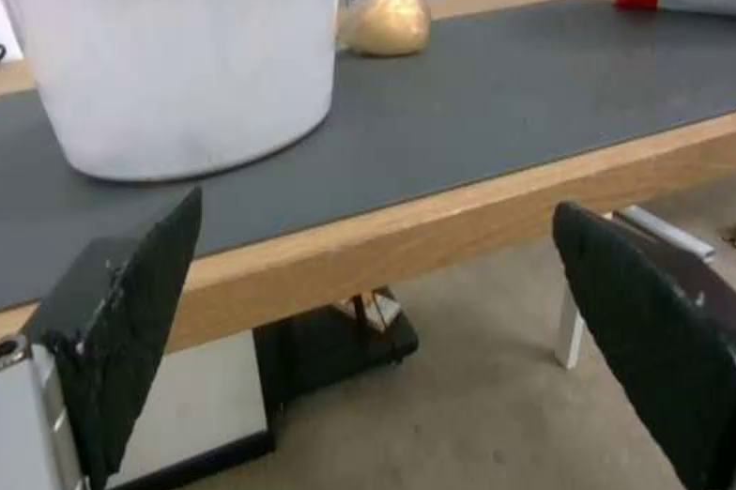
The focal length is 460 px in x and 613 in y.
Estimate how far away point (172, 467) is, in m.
1.068
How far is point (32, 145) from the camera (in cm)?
36.9
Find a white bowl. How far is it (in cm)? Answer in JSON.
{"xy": [182, 66], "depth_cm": 25.2}
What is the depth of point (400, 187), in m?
0.264
